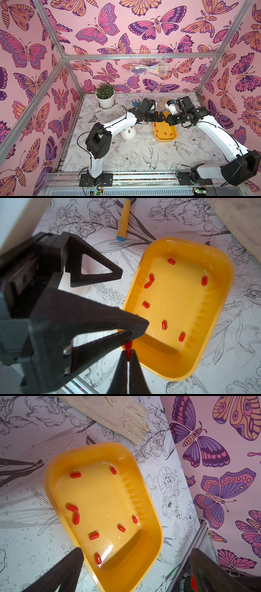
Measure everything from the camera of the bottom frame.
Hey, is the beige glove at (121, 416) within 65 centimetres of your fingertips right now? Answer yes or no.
yes
